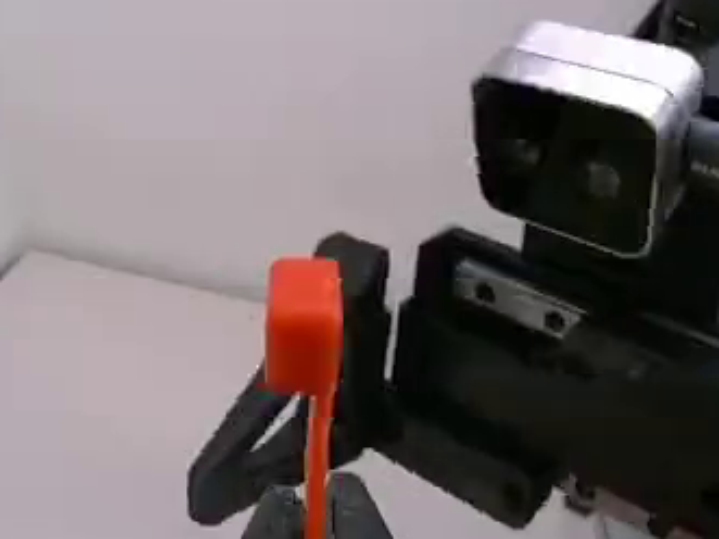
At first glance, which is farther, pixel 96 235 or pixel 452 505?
pixel 96 235

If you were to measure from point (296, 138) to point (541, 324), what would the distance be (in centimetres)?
75.8

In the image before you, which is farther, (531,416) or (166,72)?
(166,72)

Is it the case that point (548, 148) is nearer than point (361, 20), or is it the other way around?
point (548, 148)

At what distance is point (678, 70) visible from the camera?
0.17 m

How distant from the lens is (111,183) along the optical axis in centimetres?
99.8

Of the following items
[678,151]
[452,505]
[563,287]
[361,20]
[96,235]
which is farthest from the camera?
[96,235]

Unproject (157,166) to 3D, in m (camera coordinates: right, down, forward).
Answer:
(-0.238, -0.122, 0.982)

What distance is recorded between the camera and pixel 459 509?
2.652 ft

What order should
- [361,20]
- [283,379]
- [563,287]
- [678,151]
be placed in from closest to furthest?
[283,379], [678,151], [563,287], [361,20]

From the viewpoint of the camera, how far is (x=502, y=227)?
980 mm

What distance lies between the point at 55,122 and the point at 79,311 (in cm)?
22.2

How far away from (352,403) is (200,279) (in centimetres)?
84.6

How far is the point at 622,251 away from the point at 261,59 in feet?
2.55

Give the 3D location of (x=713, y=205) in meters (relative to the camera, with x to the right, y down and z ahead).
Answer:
(0.076, -0.014, 0.185)

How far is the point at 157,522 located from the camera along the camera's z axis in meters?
0.71

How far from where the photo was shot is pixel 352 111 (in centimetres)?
93.3

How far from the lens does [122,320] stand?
95.6cm

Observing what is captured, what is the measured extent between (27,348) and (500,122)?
2.607 feet

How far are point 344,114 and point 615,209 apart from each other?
30.47 inches

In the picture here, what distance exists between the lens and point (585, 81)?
171 mm

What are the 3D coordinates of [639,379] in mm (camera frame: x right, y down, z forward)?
(65, 25, 203)

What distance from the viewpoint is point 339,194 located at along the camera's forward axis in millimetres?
982
